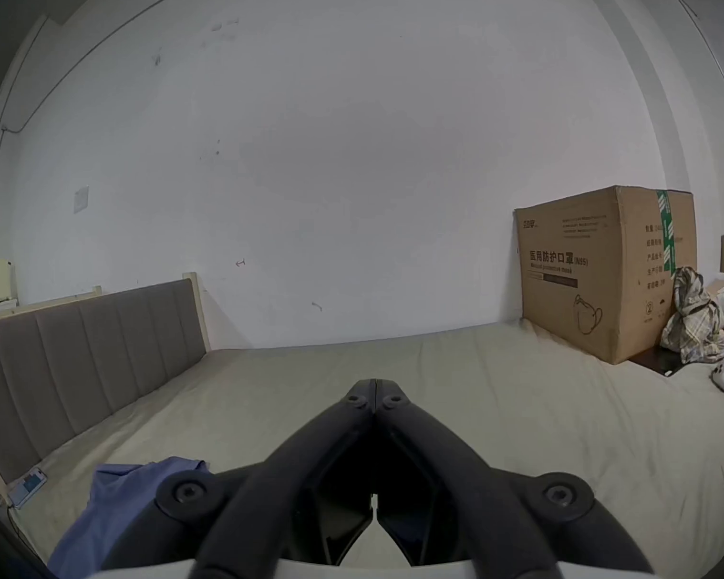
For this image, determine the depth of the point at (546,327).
roughly 36.0 inches
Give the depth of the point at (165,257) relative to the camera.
roughly 46.0 inches
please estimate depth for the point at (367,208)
roughly 42.6 inches
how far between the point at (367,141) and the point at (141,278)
roughly 55.0 inches
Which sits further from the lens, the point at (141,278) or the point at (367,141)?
the point at (141,278)
